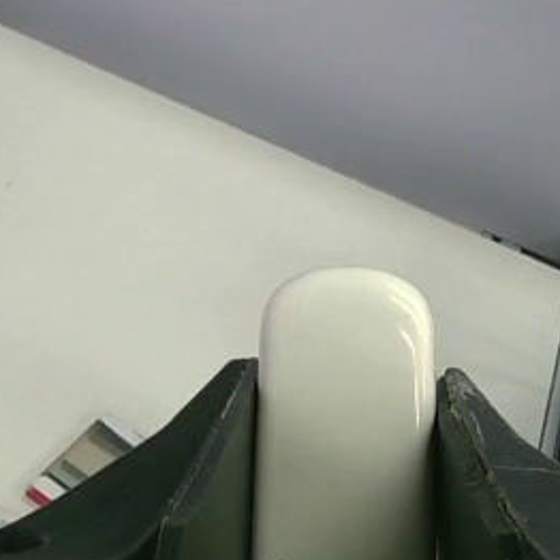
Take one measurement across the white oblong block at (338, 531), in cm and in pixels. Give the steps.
Actual size ≈ 2.6 cm
Opposite edges: (252, 530), (432, 533)
Apparent size = √((432 - 252)² + (533 - 530)²) = 180 px
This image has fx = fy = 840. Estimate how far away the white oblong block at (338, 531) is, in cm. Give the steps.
Depth = focal length × actual size / apparent size = 840 × 2.6 / 180 = 12.1 cm
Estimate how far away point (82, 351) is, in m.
0.56
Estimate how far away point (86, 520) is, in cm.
8.1
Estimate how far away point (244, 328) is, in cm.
61.9
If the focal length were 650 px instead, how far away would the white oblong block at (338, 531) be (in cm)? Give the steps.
Depth = focal length × actual size / apparent size = 650 × 2.6 / 180 = 9.4 cm
